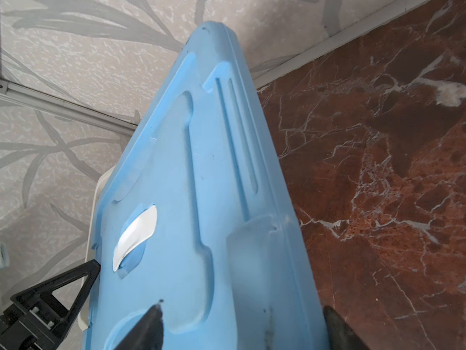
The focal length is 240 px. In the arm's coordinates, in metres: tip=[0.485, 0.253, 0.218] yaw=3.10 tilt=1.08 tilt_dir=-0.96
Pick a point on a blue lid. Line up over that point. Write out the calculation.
Blue lid: at (201, 188)
Where the gripper would land: (394, 283)
Offset right in the picture: about -0.050 m
Offset up in the picture: about 0.063 m
Picture right, in the arm's axes = (cos(yaw), sin(yaw)) = (cos(3.10), sin(3.10)) = (-0.999, 0.042)
Picture up, in the arm's axes = (-sin(yaw), cos(yaw)) = (-0.042, -0.999)
Move = offset right * picture right + offset up * picture up = -0.050 * (-0.999, 0.042) + 0.063 * (-0.042, -0.999) = (0.047, -0.065) m
New position = tip + move = (0.485, 0.253) + (0.047, -0.065) = (0.532, 0.188) m
Distance to move = sqrt(0.047^2 + (-0.065)^2) = 0.080 m
Lined up before moving (within 0.02 m)? 0.080 >= 0.02, so no
